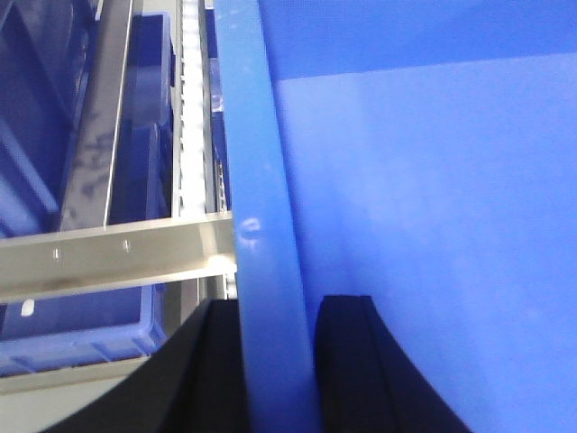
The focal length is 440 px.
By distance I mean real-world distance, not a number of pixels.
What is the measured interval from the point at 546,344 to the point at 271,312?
24.2 cm

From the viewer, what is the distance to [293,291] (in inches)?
3.89

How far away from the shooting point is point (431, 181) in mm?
295

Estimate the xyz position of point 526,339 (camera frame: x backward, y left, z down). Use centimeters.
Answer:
(-26.3, -14.4, 8.3)

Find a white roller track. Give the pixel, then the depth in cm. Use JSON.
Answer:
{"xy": [191, 136], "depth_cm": 45.8}

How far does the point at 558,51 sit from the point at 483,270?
0.191m

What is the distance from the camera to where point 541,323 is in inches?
10.64

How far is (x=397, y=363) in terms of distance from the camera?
0.083m

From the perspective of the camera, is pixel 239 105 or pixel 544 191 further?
pixel 544 191

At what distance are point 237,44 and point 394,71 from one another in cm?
21.4

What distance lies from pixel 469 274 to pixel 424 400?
0.738ft

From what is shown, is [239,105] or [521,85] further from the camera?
[521,85]

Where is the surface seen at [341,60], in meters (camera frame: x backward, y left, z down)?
(-0.316, -0.044, -0.096)

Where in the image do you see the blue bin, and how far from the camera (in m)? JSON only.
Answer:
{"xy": [433, 225], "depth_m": 0.287}

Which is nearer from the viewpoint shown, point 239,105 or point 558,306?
point 239,105

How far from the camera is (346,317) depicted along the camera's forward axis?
97 mm

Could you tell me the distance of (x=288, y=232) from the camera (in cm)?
11.0

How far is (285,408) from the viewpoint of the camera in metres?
0.084

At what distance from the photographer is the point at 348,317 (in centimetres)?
9.7
